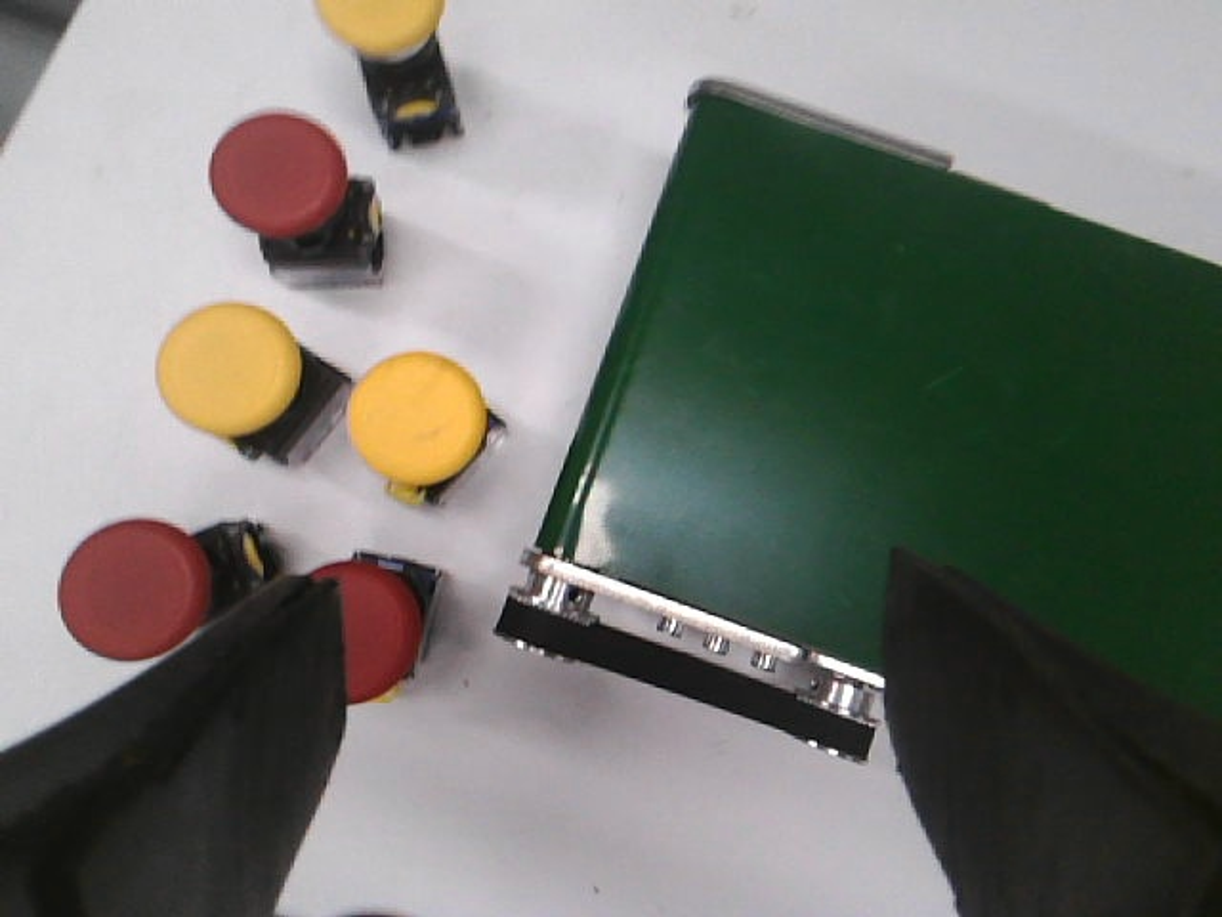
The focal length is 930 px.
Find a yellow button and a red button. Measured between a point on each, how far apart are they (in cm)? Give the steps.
Yellow button: at (231, 358), depth: about 25.9 cm
Red button: at (138, 577), depth: about 24.8 cm
Difference in the image plane: about 6.2 cm
Depth difference = 25.9 - 24.8 = 1.1 cm
Straight-line distance = sqrt(difference in the image plane^2 + depth difference^2) = sqrt(6.2^2 + 1.1^2) = 6.3 cm
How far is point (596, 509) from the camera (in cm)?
26.2
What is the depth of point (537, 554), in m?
0.260
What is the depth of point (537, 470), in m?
0.332
